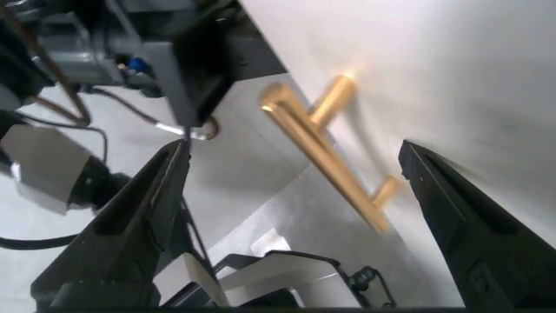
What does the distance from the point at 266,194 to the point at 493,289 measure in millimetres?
873

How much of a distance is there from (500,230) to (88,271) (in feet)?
0.344

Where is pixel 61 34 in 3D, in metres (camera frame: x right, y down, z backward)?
(-0.160, -0.090, -0.211)

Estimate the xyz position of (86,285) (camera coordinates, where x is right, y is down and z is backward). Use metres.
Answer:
(-0.042, 0.028, -0.062)

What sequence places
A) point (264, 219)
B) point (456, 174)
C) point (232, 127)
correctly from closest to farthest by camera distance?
point (456, 174) → point (232, 127) → point (264, 219)

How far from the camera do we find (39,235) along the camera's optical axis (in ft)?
2.279

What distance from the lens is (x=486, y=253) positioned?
0.241 feet

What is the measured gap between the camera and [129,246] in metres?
0.074

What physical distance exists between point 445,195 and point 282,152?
0.740 metres

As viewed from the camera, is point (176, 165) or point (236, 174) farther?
point (236, 174)

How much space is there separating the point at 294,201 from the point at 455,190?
0.820m

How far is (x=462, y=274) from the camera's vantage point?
0.083 metres

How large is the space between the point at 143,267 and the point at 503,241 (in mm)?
96

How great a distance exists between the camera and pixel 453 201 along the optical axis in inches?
3.39

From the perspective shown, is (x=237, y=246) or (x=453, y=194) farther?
(x=237, y=246)

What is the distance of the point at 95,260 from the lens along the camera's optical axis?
2.65 inches

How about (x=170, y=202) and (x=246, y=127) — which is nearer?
(x=170, y=202)

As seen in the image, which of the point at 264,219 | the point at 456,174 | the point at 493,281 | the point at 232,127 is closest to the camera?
the point at 493,281

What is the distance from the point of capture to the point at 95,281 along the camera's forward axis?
0.207ft

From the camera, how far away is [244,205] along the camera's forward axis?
936mm

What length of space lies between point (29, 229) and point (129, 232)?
82.6cm

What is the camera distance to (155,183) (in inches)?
3.65

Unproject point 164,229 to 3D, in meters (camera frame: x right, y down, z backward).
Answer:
(-0.037, 0.024, -0.093)
